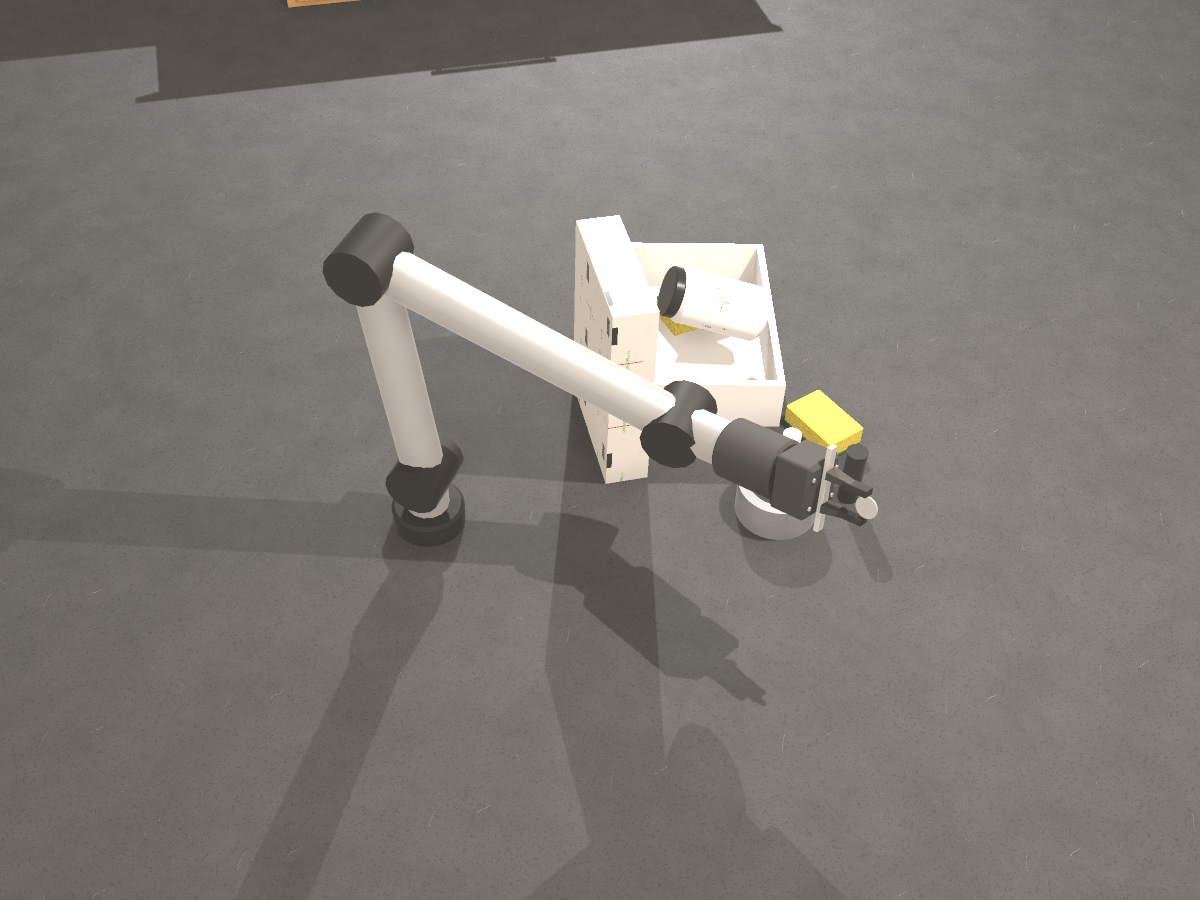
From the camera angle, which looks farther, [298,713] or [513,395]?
[513,395]

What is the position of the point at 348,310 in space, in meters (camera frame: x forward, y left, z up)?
(1.956, 0.363, 0.201)

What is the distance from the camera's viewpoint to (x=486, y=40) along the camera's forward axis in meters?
2.498

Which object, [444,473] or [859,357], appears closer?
[444,473]

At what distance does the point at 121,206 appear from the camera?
2115 millimetres

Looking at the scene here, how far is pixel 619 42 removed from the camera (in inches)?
98.65

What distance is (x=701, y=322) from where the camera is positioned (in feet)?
5.919

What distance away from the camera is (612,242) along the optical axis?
1.629 meters

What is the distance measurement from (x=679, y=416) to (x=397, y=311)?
324mm

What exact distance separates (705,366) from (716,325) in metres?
0.094

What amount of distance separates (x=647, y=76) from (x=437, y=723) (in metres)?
1.378

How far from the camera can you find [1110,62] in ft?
8.204

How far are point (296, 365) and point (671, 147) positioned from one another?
77.4cm

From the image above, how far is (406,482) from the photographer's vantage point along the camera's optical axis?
1.581m

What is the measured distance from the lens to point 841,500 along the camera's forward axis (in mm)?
1718

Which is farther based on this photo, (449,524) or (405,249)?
(449,524)

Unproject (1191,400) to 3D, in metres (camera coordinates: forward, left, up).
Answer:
(1.868, -0.815, 0.068)
